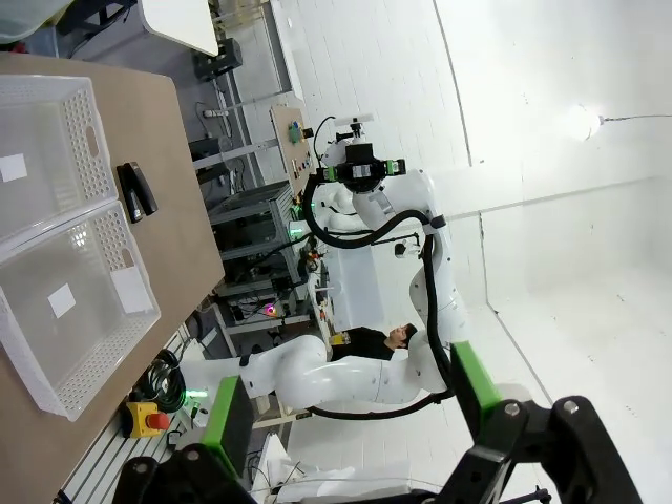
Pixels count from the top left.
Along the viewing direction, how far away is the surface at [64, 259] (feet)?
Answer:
The surface at [64, 259] sits about 1.6 ft away.
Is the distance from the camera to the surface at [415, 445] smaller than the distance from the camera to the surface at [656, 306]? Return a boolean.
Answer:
true
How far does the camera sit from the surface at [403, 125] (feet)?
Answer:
About 13.2 ft from the camera.
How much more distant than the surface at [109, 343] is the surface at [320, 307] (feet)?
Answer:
7.0 ft more distance.
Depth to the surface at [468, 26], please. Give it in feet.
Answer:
11.7 ft from the camera.
